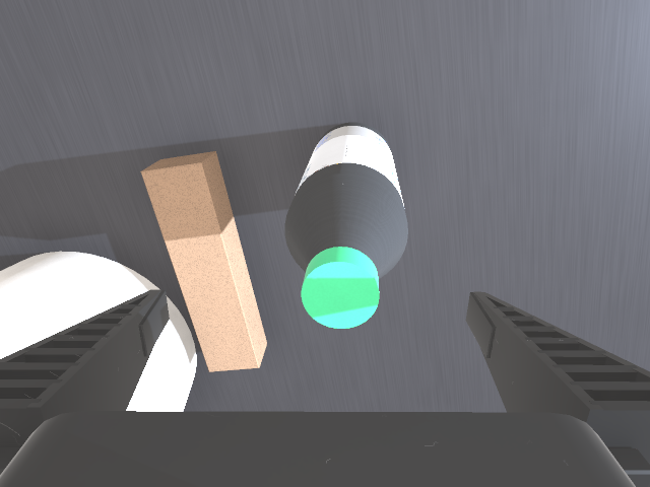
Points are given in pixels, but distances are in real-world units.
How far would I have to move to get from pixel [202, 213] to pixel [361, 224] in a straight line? ~0.183m.
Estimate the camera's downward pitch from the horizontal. ~65°.
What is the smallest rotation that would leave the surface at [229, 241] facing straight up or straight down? ~89°.
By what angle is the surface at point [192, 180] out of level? ~0°.
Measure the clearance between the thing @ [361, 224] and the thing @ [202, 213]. ~0.074m.
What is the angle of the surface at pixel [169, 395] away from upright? ~6°.
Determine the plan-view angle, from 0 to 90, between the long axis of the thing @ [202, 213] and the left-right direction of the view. ~81°.
